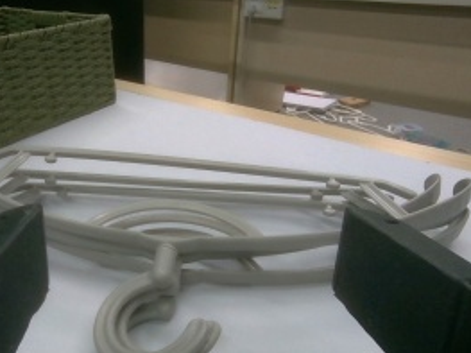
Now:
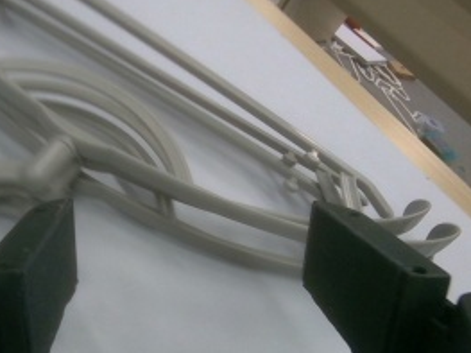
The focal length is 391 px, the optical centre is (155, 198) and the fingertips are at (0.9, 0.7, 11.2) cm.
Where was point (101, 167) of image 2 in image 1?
[196, 256]
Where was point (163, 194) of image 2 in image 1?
[247, 256]
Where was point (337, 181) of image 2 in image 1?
[363, 193]
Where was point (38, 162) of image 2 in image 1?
[158, 266]
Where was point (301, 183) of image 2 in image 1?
[336, 206]
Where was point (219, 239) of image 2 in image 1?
[304, 270]
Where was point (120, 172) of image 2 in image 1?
[212, 253]
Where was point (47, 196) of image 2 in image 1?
[172, 290]
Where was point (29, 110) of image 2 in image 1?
[129, 240]
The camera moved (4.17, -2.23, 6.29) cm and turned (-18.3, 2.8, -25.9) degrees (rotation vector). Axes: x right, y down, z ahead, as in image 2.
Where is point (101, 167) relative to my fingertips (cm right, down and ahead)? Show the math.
In image 1: (196, 256)
Lens distortion: small
With the camera's turn undone = (196, 256) rotated by (18.3, -2.8, 25.9) degrees = (176, 142)
Disparity in x = 176 − 101 = 75 px
Pixels from centre = 176 − 155 = 21 px
Depth = (focal length × move right − pixels from centre × move ahead) / disparity = (391 × 4.17 − 21 × 6.29) / 75 = (1630.47 − 132.09) / 75 = 1498.38 / 75 = 20.0 cm
Right of the camera = (x − centre x) × depth / focal length = (101 − 155) × 20.0 / 391 = -2.8 cm
Down from the camera = (y − centre y) × depth / focal length = (167 − 198) × 20.0 / 391 = -1.6 cm
Offset = (right, down, depth) − fingertips = (-2.8, -1.6, 20.0) − (0.9, 0.7, 11.2) = (-3.7, -2.3, 8.8) cm
Would the fingertips close on that exact spot? no
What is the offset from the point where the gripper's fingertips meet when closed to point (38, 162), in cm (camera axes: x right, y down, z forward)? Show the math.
In image 1: (158, 266)
Lens distortion: small
With the camera's turn undone = (158, 266) rotated by (18.3, -2.8, 25.9) degrees = (137, 134)
Disparity in x = 137 − 38 = 99 px
Pixels from centre = 137 − 155 = -18 px
Depth = (focal length × move right − pixels from centre × move ahead) / disparity = (391 × 4.17 − (-18) × 6.29) / 99 = (1630.47 − (-113.22)) / 99 = 1743.69 / 99 = 17.6 cm
Right of the camera = (x − centre x) × depth / focal length = (38 − 155) × 17.6 / 391 = -5.3 cm
Down from the camera = (y − centre y) × depth / focal length = (162 − 198) × 17.6 / 391 = -1.6 cm
Offset = (right, down, depth) − fingertips = (-5.3, -1.6, 17.6) − (0.9, 0.7, 11.2) = (-6.2, -2.3, 6.4) cm
Would the fingertips close on that exact spot? no
